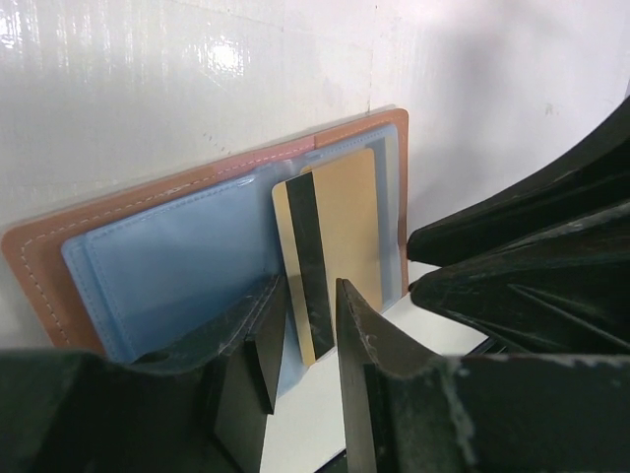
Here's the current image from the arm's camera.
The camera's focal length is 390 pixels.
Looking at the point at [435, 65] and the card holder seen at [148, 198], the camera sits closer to the card holder seen at [148, 198].
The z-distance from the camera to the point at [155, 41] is 105 millimetres.
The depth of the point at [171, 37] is 108 millimetres.
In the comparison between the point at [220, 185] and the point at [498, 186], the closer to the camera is the point at [220, 185].
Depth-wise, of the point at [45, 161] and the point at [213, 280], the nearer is the point at [45, 161].
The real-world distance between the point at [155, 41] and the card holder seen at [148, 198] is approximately 43 millimetres.
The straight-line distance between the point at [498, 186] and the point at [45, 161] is 281 millimetres.
